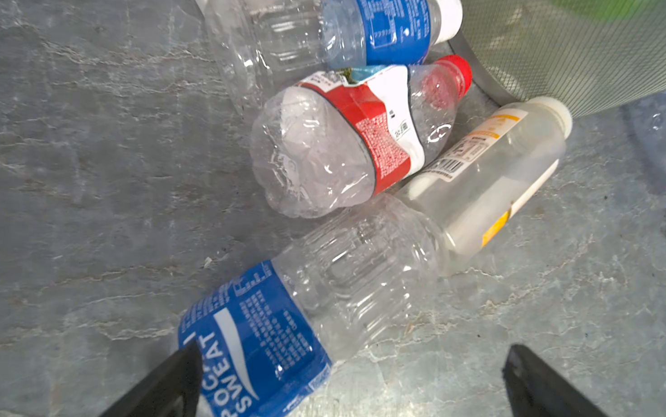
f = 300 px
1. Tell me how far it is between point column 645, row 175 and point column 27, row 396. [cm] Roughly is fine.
51cm
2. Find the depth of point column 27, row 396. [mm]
159mm
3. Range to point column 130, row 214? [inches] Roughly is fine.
7in
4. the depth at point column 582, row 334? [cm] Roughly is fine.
25cm
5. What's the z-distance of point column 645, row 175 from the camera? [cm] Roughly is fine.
30cm
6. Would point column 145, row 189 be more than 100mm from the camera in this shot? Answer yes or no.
yes
